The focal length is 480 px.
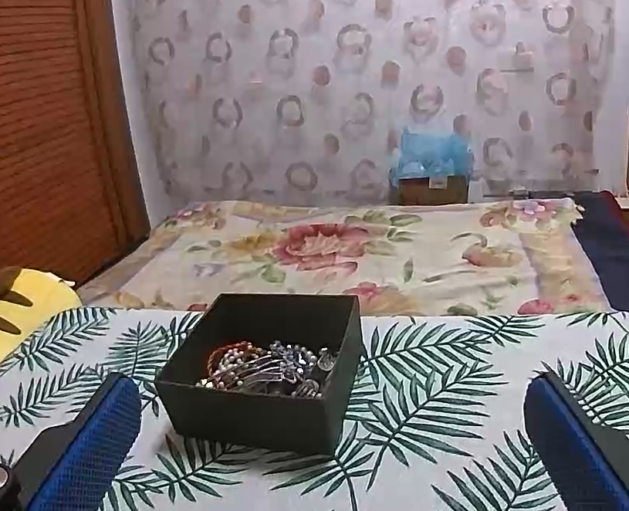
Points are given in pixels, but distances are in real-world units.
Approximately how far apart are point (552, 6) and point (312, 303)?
2015 mm

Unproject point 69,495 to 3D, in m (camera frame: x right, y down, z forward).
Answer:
(-0.049, 0.047, 0.076)

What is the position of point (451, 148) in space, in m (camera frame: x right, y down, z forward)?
(0.616, -0.480, 2.043)

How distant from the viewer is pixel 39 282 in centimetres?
78.4

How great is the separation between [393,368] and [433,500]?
138 mm

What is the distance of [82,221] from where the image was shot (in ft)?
4.21

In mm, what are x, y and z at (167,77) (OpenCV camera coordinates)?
(-745, -890, 2202)

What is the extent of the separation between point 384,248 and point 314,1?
132.0 centimetres

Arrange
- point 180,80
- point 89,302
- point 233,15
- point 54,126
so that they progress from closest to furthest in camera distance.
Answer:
point 89,302 < point 54,126 < point 233,15 < point 180,80

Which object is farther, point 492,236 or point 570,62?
point 570,62

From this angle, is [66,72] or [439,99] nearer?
[66,72]

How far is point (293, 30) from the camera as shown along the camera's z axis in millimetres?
2011

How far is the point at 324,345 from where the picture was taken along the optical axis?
0.41 metres

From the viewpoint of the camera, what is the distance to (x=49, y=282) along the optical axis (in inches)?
31.25

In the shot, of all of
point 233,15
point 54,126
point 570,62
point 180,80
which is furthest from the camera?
point 180,80

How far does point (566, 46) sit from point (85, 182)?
1.99 m

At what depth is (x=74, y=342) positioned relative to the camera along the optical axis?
0.48 meters

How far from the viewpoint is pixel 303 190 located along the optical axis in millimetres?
2322

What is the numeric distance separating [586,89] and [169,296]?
6.303 ft

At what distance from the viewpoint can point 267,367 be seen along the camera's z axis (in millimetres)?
373

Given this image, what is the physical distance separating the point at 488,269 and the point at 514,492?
2.945 ft

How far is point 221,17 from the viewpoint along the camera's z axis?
2036 millimetres

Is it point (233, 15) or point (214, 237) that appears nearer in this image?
point (214, 237)
